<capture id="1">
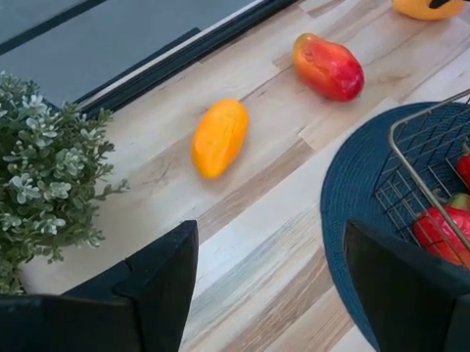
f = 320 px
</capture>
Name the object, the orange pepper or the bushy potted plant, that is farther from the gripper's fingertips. The orange pepper.
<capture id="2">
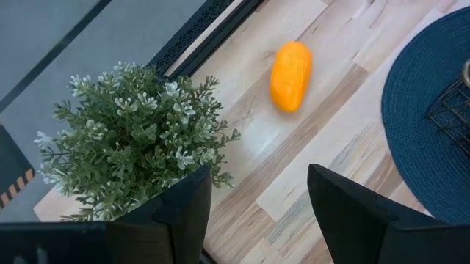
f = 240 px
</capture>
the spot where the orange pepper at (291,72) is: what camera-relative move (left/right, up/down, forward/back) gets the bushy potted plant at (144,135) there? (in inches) 6.1 inches to the right, then 3.5 inches up, then 5.7 inches forward.
